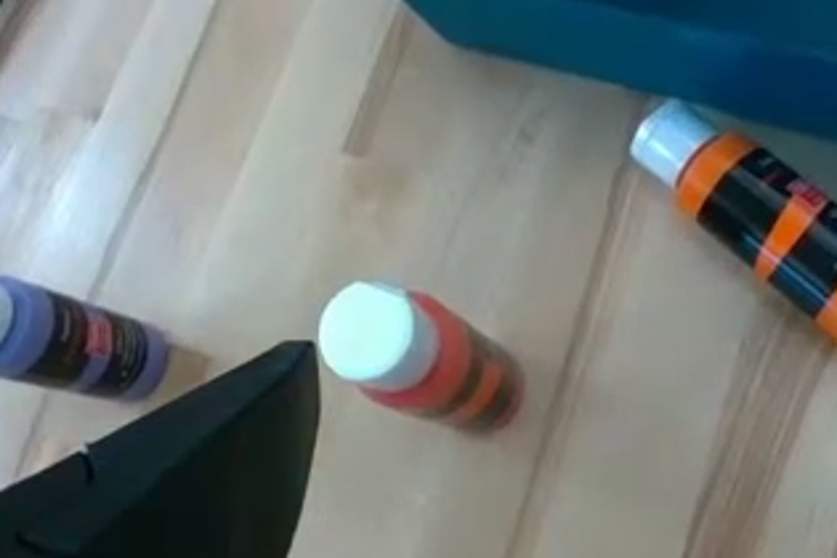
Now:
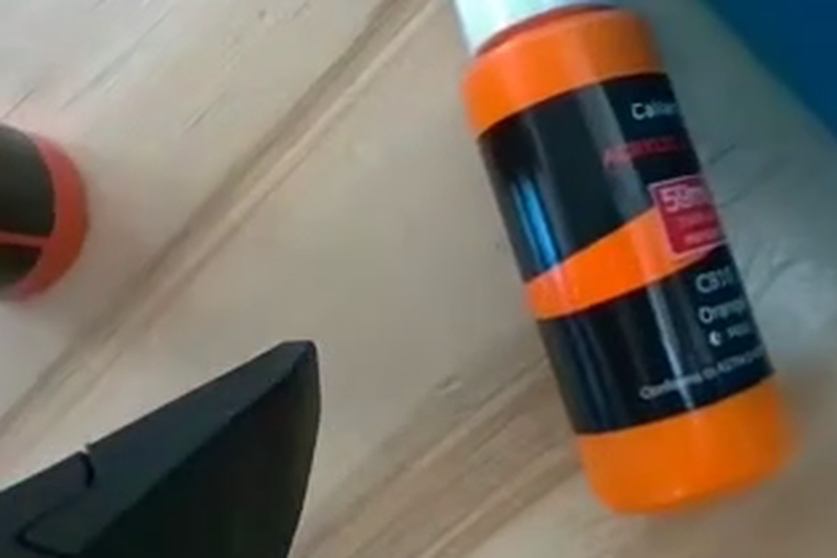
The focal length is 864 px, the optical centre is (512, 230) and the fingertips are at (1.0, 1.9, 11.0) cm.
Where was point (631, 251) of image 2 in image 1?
[792, 219]
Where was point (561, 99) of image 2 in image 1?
[723, 179]
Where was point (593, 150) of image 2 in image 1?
[749, 191]
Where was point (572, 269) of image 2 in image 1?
[771, 243]
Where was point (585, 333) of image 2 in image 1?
[791, 264]
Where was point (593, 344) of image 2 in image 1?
[797, 266]
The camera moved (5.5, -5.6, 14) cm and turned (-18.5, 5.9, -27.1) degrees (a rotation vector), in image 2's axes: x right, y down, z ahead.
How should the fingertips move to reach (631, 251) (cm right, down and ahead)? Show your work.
In image 1: (792, 219)
Lens distortion: small
With the camera's turn undone = (792, 219) rotated by (18.5, -5.9, 27.1) degrees = (746, 57)
Disparity in y = 57 − 251 = -194 px
Pixels from centre = 57 − 230 = -173 px
Depth = (focal length × move down − pixels from centre × move ahead) ÷ disparity = (864 × (-5.6) − (-173) × 14) ÷ (-194) = (-4838.4 − (-2422)) ÷ (-194) = -2416.4 ÷ (-194) = 12.5 cm
Right of the camera = (x − centre x) × depth ÷ focal length = (631 − 512) × 12.5 ÷ 864 = 1.7 cm
Down from the camera = (y − centre y) × depth ÷ focal length = (251 − 230) × 12.5 ÷ 864 = 0.3 cm
From the fingertips = (right, down, depth) − fingertips = (1.7, 0.3, 12.5) − (1.0, 1.9, 11.0) = (0.7, -1.6, 1.5) cm
Between the fingers? no
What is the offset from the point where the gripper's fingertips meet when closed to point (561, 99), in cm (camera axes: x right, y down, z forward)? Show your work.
In image 1: (723, 179)
Lens distortion: small
With the camera's turn undone = (723, 179) rotated by (18.5, -5.9, 27.1) degrees = (709, -13)
Disparity in x = 709 − 561 = 148 px
Pixels from centre = 709 − 512 = 197 px
Depth = (focal length × move right − pixels from centre × move ahead) ÷ disparity = (864 × 5.5 − 197 × 14) ÷ 148 = (4752 − 2758) ÷ 148 = 1994 ÷ 148 = 13.5 cm
Right of the camera = (x − centre x) × depth ÷ focal length = (561 − 512) × 13.5 ÷ 864 = 0.8 cm
Down from the camera = (y − centre y) × depth ÷ focal length = (99 − 230) × 13.5 ÷ 864 = -2.0 cm
From the fingertips = (right, down, depth) − fingertips = (0.8, -2.0, 13.5) − (1.0, 1.9, 11.0) = (-0.2, -3.9, 2.5) cm
Between the fingers? no
